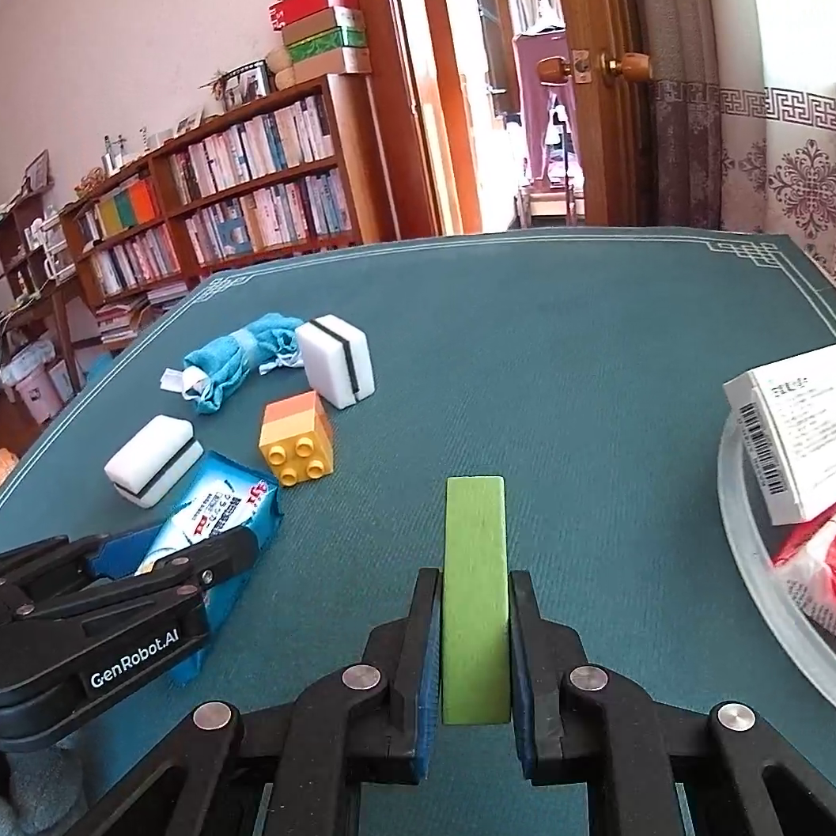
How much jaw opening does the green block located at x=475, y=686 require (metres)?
Around 0.014 m, I'd say.
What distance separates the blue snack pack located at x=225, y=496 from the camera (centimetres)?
The blue snack pack located at x=225, y=496 sits about 20.6 cm away.
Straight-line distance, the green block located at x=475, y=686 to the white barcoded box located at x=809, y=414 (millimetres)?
approx 170 mm
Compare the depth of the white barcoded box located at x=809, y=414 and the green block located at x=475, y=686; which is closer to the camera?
The green block is nearer.
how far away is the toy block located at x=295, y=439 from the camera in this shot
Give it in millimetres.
Estimated at 238 mm.
